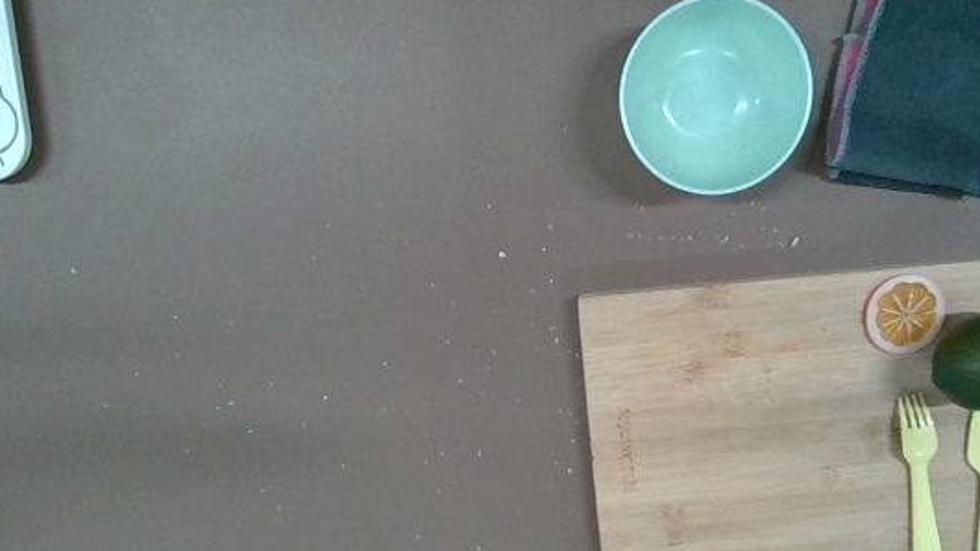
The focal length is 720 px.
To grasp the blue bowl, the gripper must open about 118 mm.
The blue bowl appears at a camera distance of 479 mm.
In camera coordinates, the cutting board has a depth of 529 mm.
